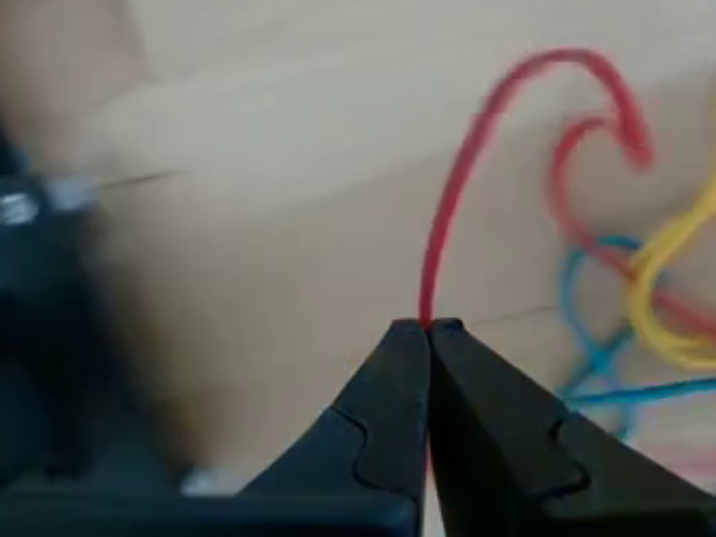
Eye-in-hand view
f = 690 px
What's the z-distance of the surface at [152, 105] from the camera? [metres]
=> About 0.193 m
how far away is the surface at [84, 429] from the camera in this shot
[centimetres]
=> About 21.1 cm
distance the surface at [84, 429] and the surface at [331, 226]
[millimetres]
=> About 100 mm
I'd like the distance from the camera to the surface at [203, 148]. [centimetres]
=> About 19.3 cm
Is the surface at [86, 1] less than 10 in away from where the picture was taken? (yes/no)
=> Yes
